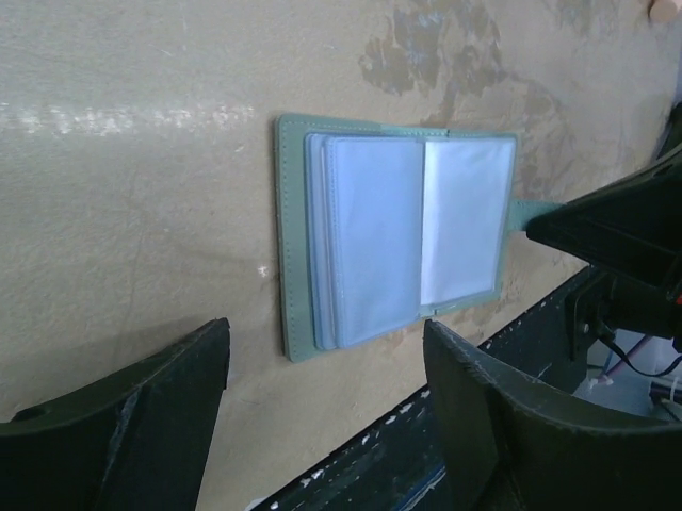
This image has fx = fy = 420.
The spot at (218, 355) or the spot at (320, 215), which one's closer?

The spot at (218, 355)

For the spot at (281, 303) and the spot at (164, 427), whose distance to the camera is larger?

The spot at (281, 303)

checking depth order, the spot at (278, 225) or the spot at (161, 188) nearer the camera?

The spot at (161, 188)

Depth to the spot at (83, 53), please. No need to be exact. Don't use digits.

Five inches

